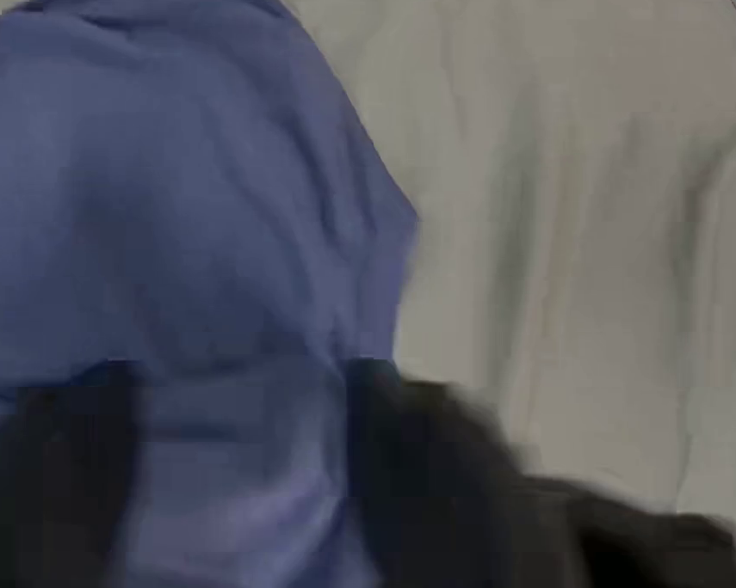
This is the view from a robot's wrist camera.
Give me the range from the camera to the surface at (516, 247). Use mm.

Approximately 250 mm.

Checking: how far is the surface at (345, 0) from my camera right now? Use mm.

Approximately 293 mm.

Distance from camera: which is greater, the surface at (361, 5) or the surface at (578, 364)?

The surface at (361, 5).

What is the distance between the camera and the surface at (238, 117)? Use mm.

Approximately 176 mm.

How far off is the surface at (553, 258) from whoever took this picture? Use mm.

Approximately 252 mm.

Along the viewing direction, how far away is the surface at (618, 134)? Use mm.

Approximately 288 mm.

